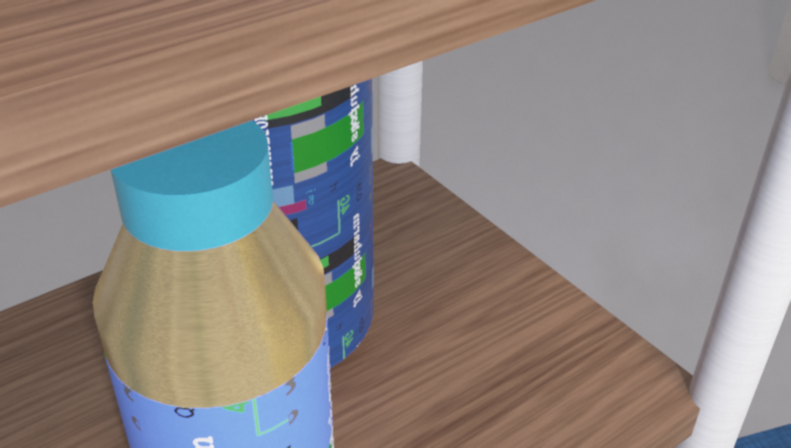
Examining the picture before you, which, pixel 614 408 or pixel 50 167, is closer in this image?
pixel 50 167

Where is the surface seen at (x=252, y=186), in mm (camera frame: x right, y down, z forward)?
(-27, -7, 167)

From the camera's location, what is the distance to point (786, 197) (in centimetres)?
21.8

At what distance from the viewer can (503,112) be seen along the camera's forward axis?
2380mm

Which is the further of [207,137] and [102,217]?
[102,217]

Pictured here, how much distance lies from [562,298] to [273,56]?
21.6 cm

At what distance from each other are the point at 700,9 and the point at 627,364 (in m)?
2.86

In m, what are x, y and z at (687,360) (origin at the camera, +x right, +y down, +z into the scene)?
(0.549, 0.257, 1.685)

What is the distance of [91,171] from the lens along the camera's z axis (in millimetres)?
102

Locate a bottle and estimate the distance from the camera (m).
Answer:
(214, 303), 0.172 m

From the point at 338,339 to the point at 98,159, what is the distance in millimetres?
173

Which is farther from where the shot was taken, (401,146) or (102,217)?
(102,217)

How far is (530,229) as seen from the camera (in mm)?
1991

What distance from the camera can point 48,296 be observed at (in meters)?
0.30

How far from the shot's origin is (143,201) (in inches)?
6.39

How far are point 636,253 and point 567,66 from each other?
83.2 centimetres

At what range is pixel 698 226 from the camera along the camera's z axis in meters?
2.01

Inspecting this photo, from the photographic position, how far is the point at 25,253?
190.8 cm
